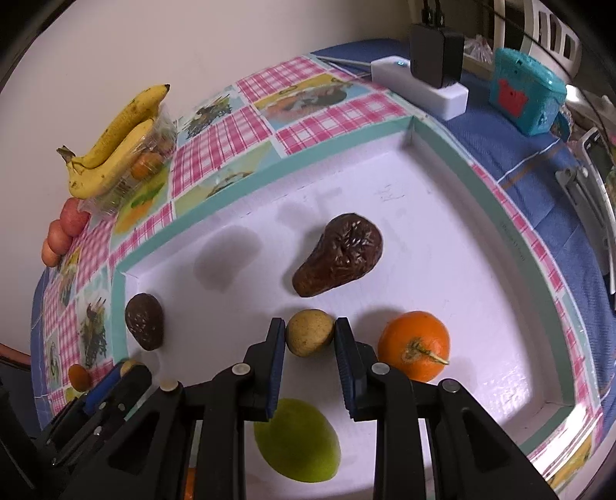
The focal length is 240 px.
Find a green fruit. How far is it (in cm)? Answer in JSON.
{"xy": [298, 439], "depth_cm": 8.2}
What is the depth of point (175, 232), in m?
0.170
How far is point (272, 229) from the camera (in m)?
0.165
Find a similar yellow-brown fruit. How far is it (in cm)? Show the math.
Position in the image: (309, 333)
Opposite edges: (304, 357), (313, 309)
Apparent size = √((313 − 304)² + (357 − 309)²) = 49 px
True size ≈ 2.5 cm
Depth = focal length × true size / apparent size = 240 × 2.5 / 49 = 12.2 cm
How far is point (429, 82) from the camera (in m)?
0.154
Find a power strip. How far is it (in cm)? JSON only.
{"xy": [420, 89], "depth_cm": 16.6}
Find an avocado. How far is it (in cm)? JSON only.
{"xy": [341, 254], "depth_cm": 11.6}
